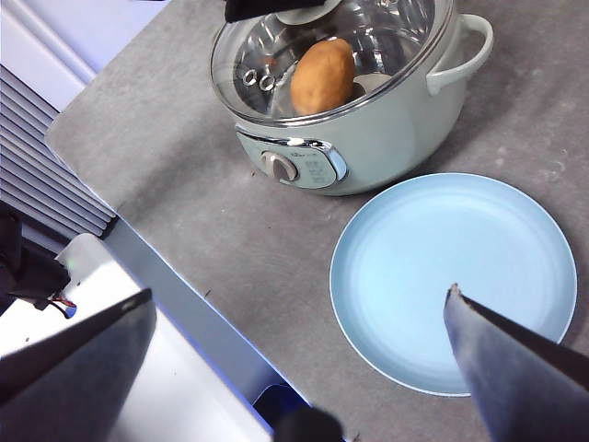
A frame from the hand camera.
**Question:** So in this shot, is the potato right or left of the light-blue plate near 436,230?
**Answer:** Left

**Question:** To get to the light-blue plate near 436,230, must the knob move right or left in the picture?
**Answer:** Right

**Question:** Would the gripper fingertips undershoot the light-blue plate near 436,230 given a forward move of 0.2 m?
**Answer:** Yes

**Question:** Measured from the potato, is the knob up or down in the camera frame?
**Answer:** Down

